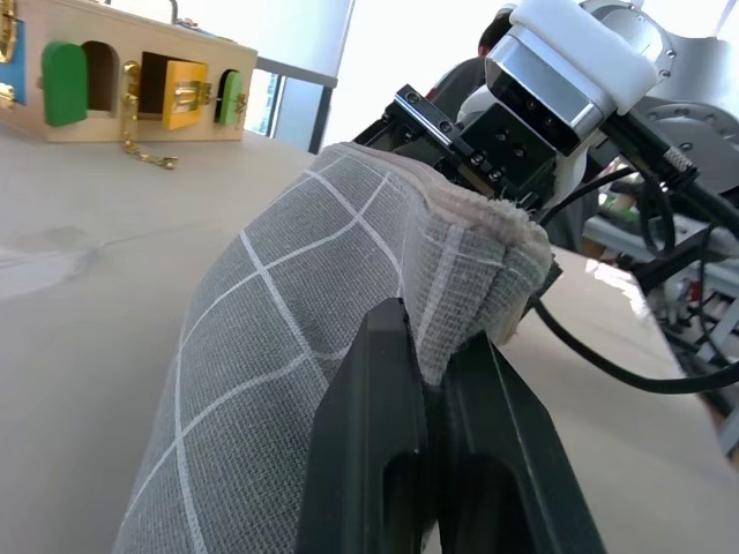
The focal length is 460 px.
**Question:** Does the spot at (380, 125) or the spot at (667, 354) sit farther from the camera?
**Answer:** My answer is the spot at (667, 354).

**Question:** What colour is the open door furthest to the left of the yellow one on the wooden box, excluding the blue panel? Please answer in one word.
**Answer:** Green

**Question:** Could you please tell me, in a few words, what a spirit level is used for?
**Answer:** Checking whether a surface is level

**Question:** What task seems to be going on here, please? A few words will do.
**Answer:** Gripping and handling a checked cloth item

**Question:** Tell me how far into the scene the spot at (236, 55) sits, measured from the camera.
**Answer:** Depth: 23.7 inches.

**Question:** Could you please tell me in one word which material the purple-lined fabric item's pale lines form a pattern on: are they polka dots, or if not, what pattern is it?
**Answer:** Checked

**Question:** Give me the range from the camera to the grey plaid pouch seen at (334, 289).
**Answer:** Estimated at 4.5 inches.

